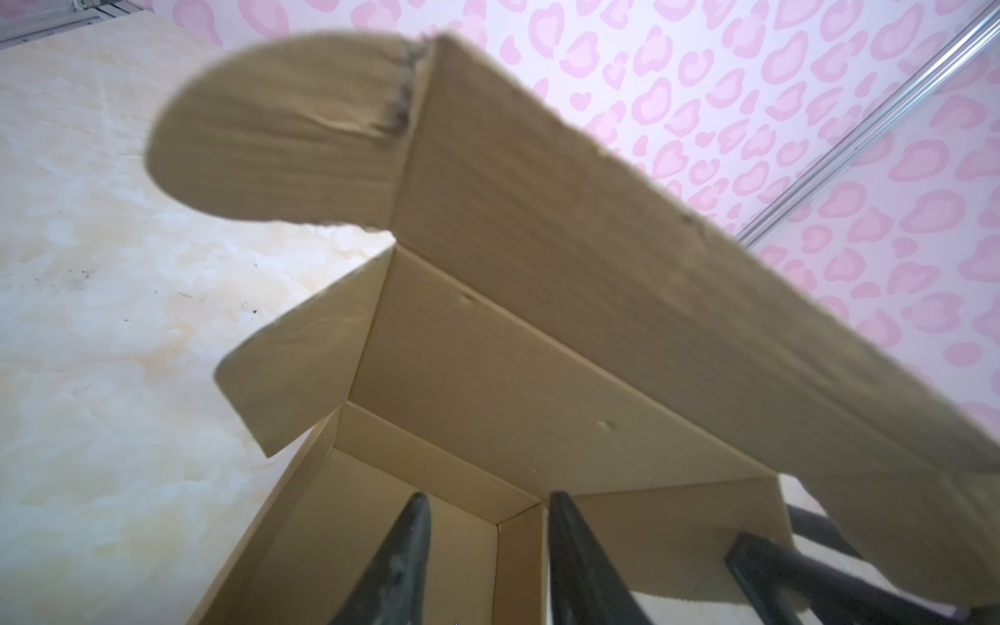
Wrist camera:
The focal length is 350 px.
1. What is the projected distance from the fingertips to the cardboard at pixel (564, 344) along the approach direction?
0.7 inches
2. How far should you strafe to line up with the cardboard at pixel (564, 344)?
right: 0.8 inches
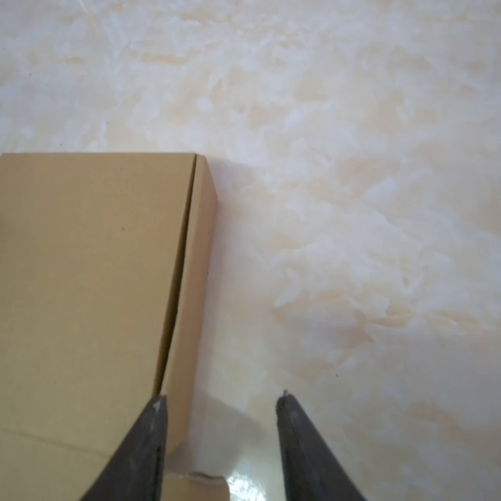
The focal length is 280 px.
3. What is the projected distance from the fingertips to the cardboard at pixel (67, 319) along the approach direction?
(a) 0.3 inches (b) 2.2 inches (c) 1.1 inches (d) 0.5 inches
b
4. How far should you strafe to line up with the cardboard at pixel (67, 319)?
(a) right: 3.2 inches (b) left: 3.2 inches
b
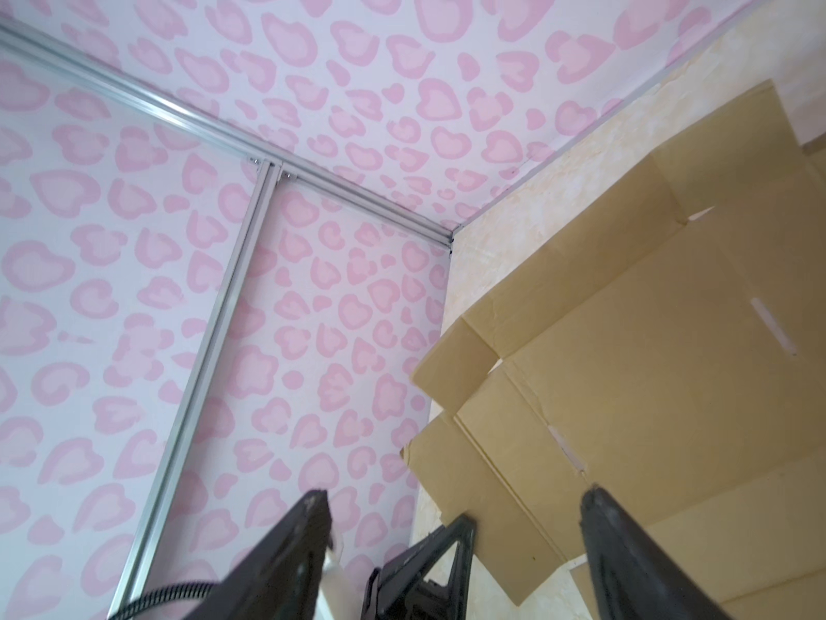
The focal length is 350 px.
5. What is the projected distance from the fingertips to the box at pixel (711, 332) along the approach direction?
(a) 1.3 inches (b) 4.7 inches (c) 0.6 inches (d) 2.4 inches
b
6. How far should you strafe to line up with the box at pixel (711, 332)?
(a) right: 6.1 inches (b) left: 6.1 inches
a
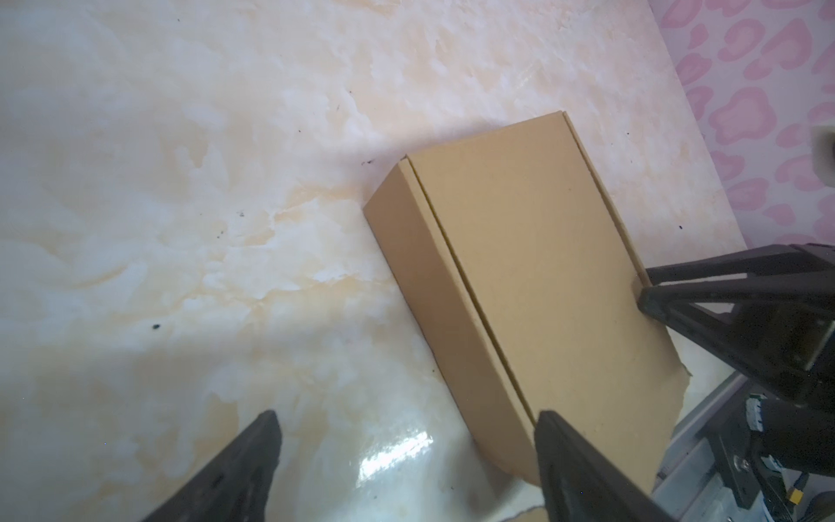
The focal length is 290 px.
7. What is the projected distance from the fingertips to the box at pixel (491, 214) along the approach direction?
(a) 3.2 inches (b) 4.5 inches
a
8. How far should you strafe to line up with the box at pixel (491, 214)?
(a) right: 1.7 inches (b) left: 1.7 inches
a
